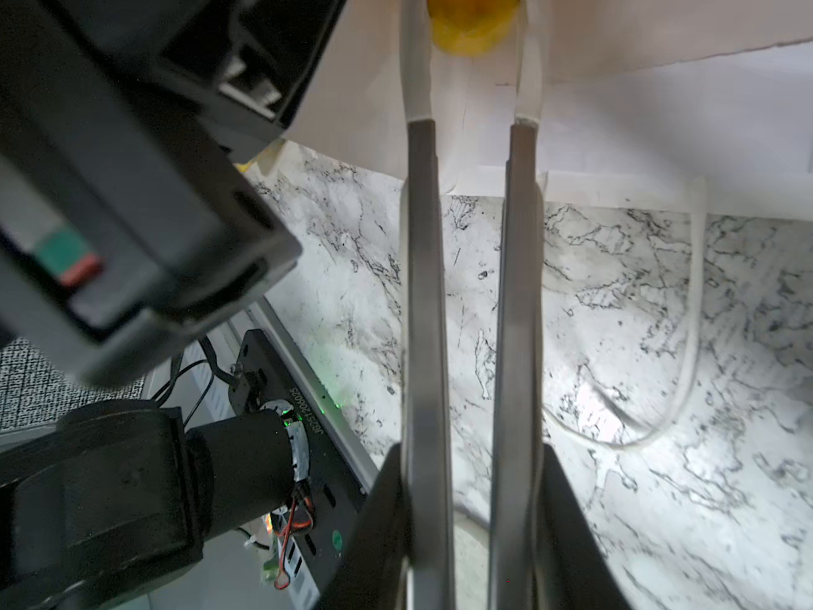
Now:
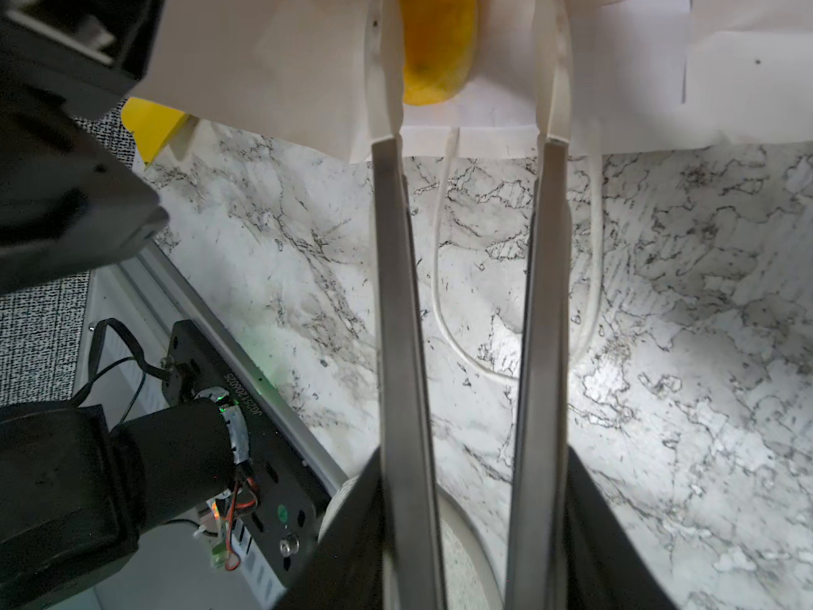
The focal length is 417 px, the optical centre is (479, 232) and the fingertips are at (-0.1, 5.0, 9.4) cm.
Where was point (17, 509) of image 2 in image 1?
[105, 506]
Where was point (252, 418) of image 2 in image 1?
[314, 436]
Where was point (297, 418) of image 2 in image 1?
[359, 443]
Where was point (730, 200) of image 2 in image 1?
out of view
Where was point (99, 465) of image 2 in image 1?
[175, 469]
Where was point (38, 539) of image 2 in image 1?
[120, 538]
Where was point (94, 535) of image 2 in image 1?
[167, 541]
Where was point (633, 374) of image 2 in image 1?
[746, 454]
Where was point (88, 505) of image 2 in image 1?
[165, 509]
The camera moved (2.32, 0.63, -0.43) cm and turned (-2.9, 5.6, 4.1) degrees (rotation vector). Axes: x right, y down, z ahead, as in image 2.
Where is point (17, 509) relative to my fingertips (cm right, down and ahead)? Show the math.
In image 1: (105, 506)
Lens distortion: small
Corrected for the turn = (105, 506) rotated by (2.9, -5.6, -4.1) degrees = (62, 530)
Disparity in x = 62 − 17 = 45 px
Pixels from centre = 62 − 479 = -417 px
Depth = (focal length × move right − pixels from centre × move ahead) / disparity = (417 × 2.32 − (-417) × (-0.43)) / 45 = (967.44 − 179.31) / 45 = 788.13 / 45 = 17.5 cm
Right of the camera ≈ -19.4 cm
Down from the camera ≈ 11.0 cm
Offset = (right, down, depth) − fingertips = (-19.4, 11.0, 17.5) − (-0.1, 5.0, 9.4) = (-19.3, 6.0, 8.1) cm
Between the fingers? no
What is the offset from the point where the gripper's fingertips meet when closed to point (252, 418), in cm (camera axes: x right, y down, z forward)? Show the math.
In image 1: (314, 436)
Lens distortion: small
Corrected for the turn = (314, 436) rotated by (2.9, -5.6, -4.1) degrees = (284, 431)
Disparity in x = 284 − 252 = 32 px
Pixels from centre = 284 − 479 = -195 px
Depth = (focal length × move right − pixels from centre × move ahead) / disparity = (417 × 2.32 − (-195) × (-0.43)) / 32 = (967.44 − 83.85) / 32 = 883.59 / 32 = 27.6 cm
Right of the camera ≈ -15.0 cm
Down from the camera ≈ 11.5 cm
Offset = (right, down, depth) − fingertips = (-15.0, 11.5, 27.6) − (-0.1, 5.0, 9.4) = (-14.9, 6.5, 18.2) cm
Between the fingers? no
